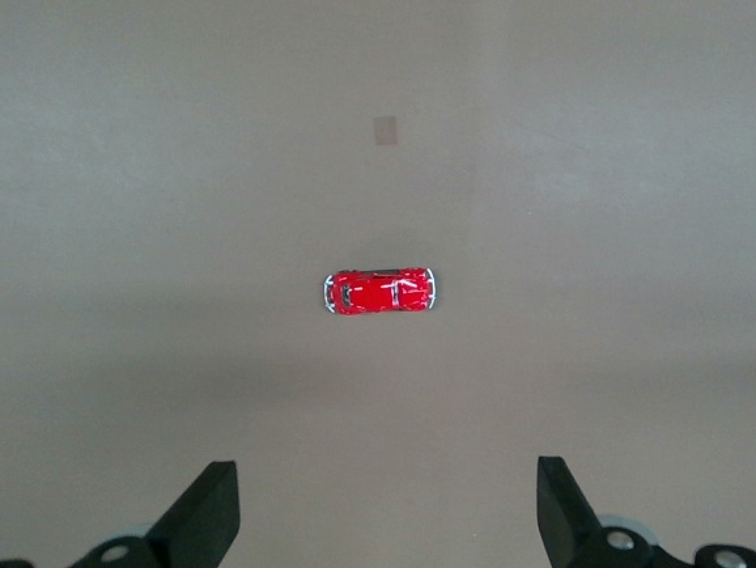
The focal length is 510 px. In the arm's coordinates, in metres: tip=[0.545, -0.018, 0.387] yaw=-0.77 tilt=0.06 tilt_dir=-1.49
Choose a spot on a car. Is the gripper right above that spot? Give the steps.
Car: pixel (385, 289)
Spot straight below the gripper: (395, 290)
Offset right in the image ≈ -0.011 m
Offset up in the image ≈ 0.001 m
Image right, in the arm's axes = (cos(yaw), sin(yaw)) = (cos(-0.77), sin(-0.77)) = (0.718, -0.696)
Image up, in the arm's axes = (-sin(yaw), cos(yaw)) = (0.696, 0.718)
Move = offset right · image right + offset up · image up = -0.011 · (0.718, -0.696) + 0.001 · (0.696, 0.718) = (-0.007, 0.008) m
Target = tip + move = (0.545, -0.018) + (-0.007, 0.008) = (0.538, -0.010) m
Length of the move = √((-0.007)² + 0.008²) = 0.011 m
Lined up (within 0.02 m)? 0.011 < 0.02, so yes
